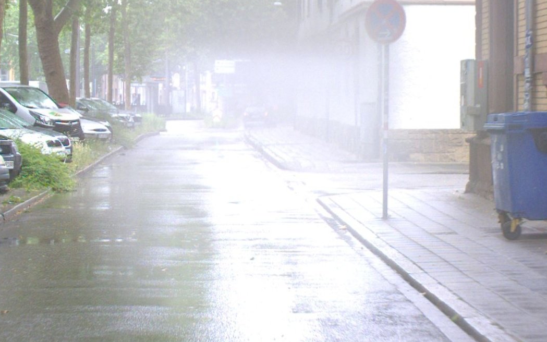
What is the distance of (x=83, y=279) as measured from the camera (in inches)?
607

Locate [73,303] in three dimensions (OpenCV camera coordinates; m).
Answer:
(-1.52, 1.00, 13.57)

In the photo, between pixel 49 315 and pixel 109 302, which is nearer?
pixel 49 315

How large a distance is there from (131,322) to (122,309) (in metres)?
0.79

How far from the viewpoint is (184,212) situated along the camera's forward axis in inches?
891

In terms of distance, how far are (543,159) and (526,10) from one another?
7271 millimetres

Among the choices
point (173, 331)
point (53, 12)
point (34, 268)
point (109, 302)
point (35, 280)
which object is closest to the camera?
point (173, 331)

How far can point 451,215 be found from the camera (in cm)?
2298

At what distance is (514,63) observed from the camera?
83.8 feet

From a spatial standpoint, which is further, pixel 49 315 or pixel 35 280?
pixel 35 280

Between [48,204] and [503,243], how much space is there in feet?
33.4

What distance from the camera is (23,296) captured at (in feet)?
45.9

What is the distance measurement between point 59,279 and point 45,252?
2855 mm

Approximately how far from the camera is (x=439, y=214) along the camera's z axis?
2260cm

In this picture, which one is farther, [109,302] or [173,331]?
[109,302]

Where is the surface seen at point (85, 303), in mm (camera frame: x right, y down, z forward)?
(-1456, 1014, 13796)

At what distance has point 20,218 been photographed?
23.1 m

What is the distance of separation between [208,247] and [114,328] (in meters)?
10.4

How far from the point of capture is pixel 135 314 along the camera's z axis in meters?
13.0

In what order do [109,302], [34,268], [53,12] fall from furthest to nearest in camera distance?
1. [53,12]
2. [34,268]
3. [109,302]

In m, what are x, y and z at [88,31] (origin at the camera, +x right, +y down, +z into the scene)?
(-7.23, -5.46, 69.75)

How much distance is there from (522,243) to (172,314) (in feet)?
22.2

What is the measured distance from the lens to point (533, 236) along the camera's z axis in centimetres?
1877
